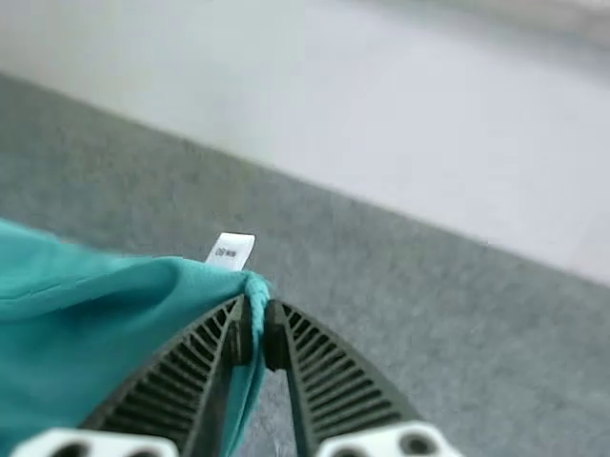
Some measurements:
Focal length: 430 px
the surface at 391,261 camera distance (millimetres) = 454
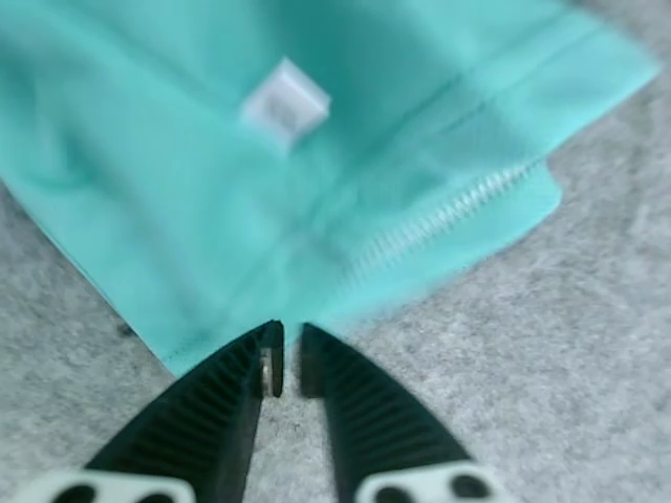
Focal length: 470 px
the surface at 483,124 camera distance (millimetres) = 129
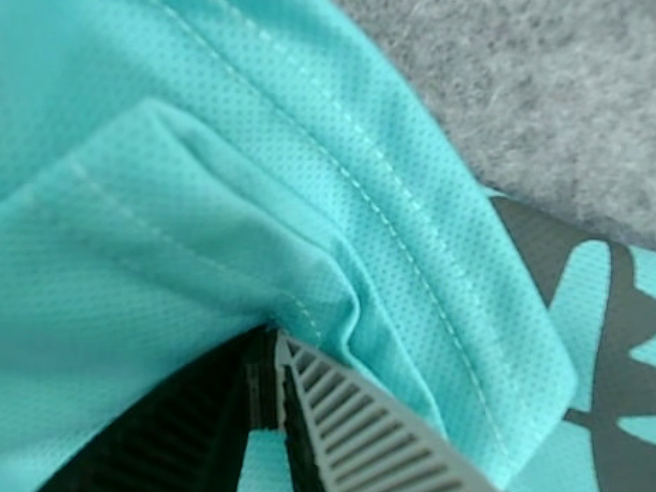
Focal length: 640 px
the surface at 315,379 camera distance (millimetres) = 109
